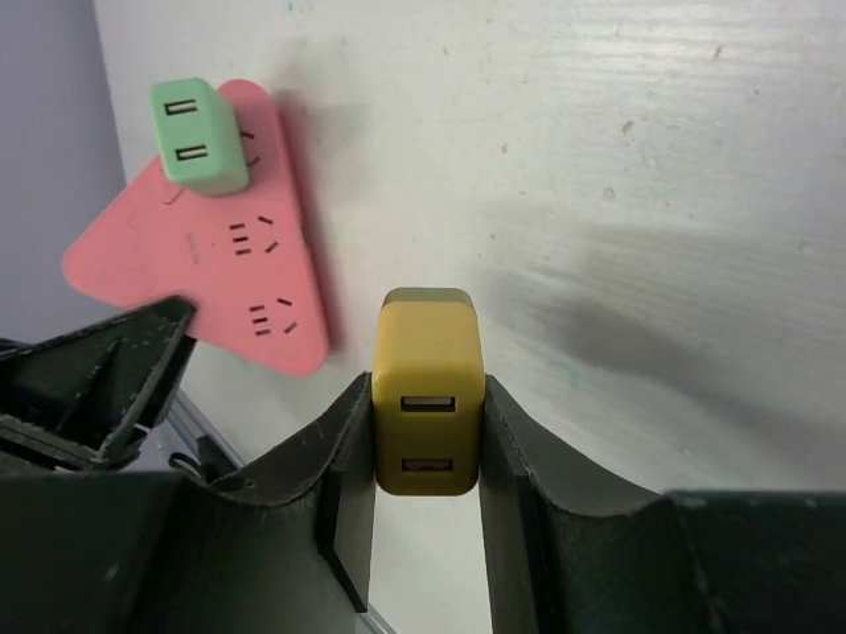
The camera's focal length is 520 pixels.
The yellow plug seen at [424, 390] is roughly 2.6cm across.
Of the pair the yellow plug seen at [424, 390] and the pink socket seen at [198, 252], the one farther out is the pink socket.
